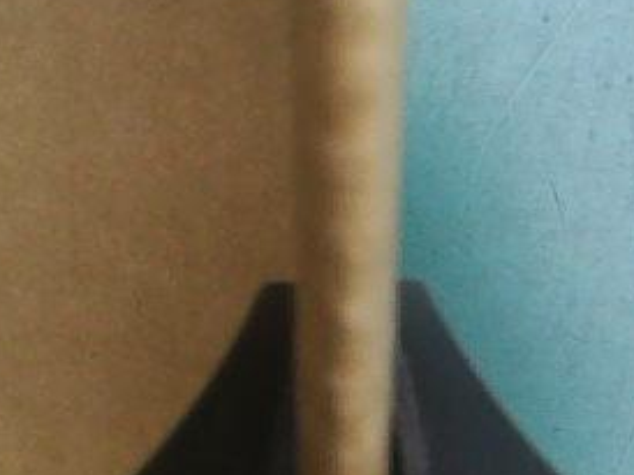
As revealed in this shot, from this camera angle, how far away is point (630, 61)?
34.7 cm

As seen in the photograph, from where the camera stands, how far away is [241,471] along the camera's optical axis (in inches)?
3.40

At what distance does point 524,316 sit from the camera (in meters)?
0.347

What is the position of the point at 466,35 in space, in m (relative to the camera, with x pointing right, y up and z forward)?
(0.047, 0.063, 0.355)

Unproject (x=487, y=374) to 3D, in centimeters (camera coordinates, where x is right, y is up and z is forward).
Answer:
(5.0, -4.0, 34.7)

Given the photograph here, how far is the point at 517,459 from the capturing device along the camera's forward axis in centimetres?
8.8

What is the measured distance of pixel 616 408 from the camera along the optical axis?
341 mm

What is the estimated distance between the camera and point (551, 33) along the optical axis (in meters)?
0.351

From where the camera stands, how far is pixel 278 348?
0.105 meters

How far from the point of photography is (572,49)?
350mm

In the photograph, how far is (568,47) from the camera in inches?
13.78
